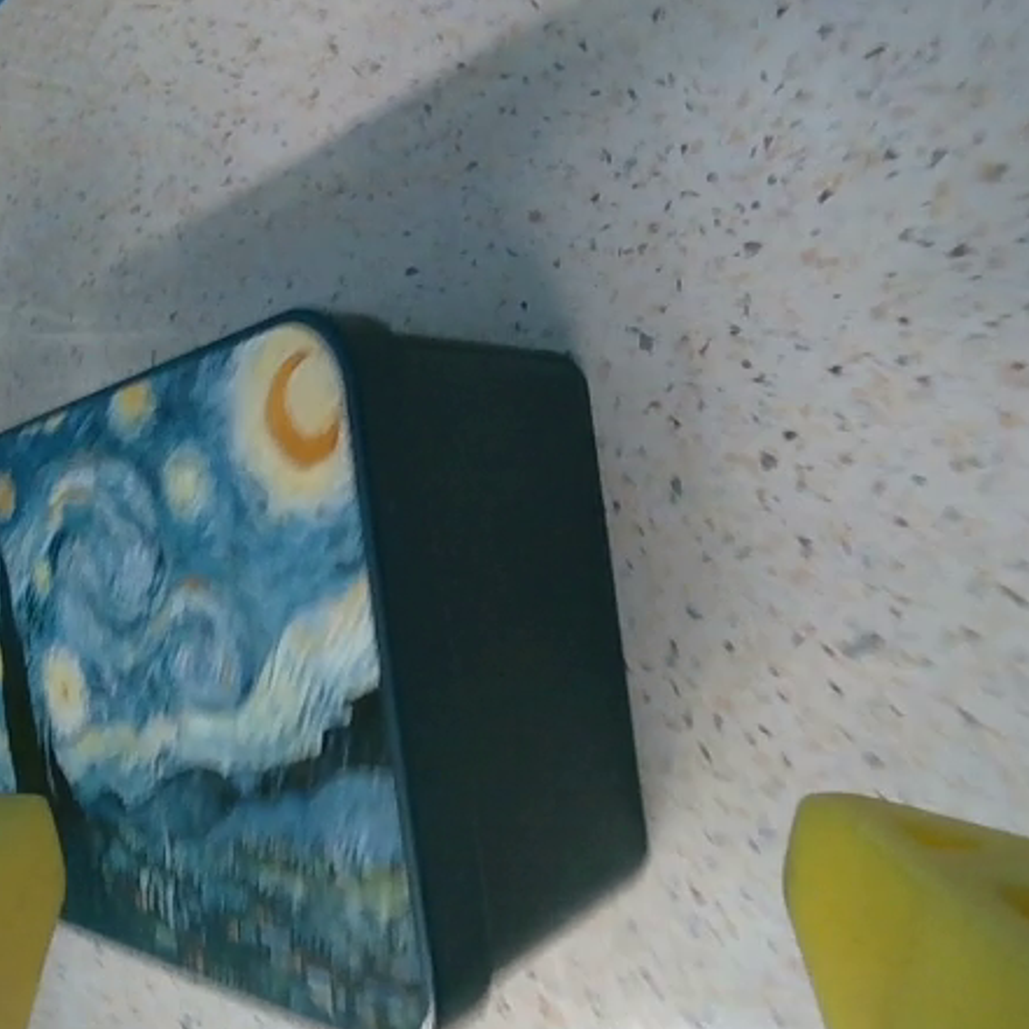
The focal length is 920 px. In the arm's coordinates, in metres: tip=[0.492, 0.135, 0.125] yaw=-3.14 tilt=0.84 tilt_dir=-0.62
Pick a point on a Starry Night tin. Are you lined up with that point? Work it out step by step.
Starry Night tin: at (288, 600)
Where the gripper would land, going straight down: (809, 669)
Gap right in the picture ≈ -0.063 m
Gap up in the picture ≈ 0.016 m
Picture right, in the arm's axes = (cos(yaw), sin(yaw)) = (cos(-3.14), sin(-3.14)) = (-1.000, -0.002)
Picture up, in the arm's axes = (-sin(yaw), cos(yaw)) = (0.002, -1.000)
Move = gap right · picture right + gap up · picture up = -0.063 · (-1.000, -0.002) + 0.016 · (0.002, -1.000) = (0.063, -0.016) m
Goal = tip + move = (0.492, 0.135) + (0.063, -0.016) = (0.555, 0.119) m
Length of the move = √(0.063² + (-0.016)²) = 0.065 m
Lined up (within 0.02 m)? 0.065 ≥ 0.02, so no
